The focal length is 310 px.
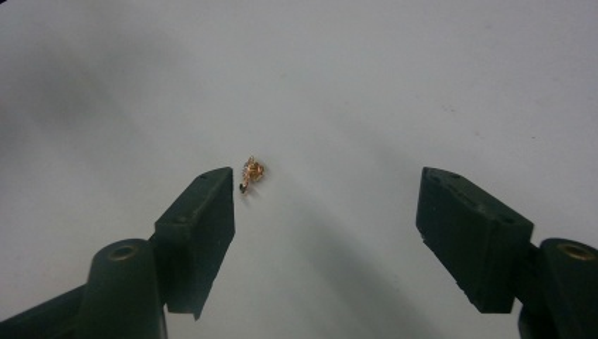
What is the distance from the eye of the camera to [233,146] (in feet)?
0.594

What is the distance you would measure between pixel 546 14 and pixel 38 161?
0.337 m

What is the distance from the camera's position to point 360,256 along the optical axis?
0.481ft

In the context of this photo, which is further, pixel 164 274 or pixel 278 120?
pixel 278 120

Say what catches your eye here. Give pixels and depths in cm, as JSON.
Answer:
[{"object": "earring", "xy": [251, 173], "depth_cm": 16.6}]

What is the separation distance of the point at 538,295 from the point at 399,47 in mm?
174

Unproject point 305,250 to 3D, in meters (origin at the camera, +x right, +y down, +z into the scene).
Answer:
(0.003, 0.040, 0.151)

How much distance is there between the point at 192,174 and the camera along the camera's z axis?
0.176 m

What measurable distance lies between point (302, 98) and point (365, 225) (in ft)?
0.284

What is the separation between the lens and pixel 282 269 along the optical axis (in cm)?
14.8

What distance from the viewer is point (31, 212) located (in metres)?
0.178

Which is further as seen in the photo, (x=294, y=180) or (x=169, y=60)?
(x=169, y=60)

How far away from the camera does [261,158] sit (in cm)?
17.6

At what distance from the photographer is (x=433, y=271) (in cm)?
14.0

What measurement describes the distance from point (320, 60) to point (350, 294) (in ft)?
0.470

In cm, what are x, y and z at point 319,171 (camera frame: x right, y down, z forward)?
(1.1, 0.1, 16.8)

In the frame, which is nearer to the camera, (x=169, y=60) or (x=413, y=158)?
(x=413, y=158)

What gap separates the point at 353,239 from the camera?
15.0 cm
